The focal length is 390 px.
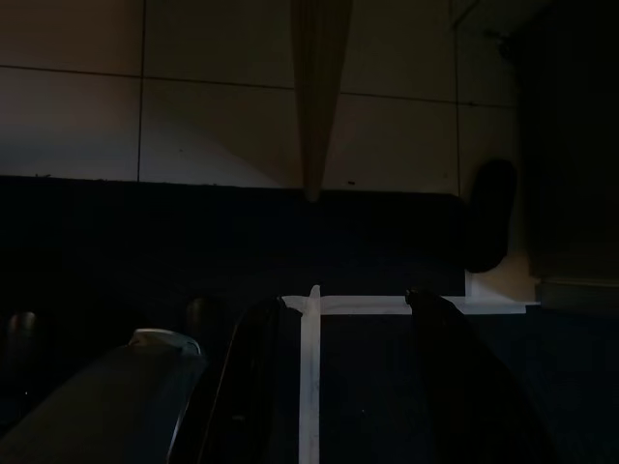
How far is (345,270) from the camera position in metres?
0.614

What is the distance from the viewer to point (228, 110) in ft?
2.013

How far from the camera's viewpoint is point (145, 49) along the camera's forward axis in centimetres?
60.4

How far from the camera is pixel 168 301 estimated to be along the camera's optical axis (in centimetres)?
56.6

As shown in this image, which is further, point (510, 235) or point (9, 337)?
point (510, 235)

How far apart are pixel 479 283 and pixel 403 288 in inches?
5.30

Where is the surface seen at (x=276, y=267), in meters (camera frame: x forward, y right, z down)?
(0.597, -0.054, 0.057)

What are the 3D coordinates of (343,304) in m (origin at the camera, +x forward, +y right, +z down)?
(0.609, 0.051, 0.117)

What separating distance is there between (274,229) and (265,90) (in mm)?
226

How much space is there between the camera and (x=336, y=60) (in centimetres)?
28.9

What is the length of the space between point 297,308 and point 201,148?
288 millimetres

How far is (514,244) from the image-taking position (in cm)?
67.1

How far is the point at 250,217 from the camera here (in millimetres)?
598

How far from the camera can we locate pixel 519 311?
66.3 centimetres

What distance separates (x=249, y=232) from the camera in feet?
1.952

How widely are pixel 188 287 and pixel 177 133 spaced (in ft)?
0.774

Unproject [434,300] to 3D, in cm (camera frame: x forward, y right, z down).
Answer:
(10.2, 3.2, 1.8)

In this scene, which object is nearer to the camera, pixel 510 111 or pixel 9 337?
pixel 9 337

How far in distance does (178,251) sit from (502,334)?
542 millimetres

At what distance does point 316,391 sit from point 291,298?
146 mm
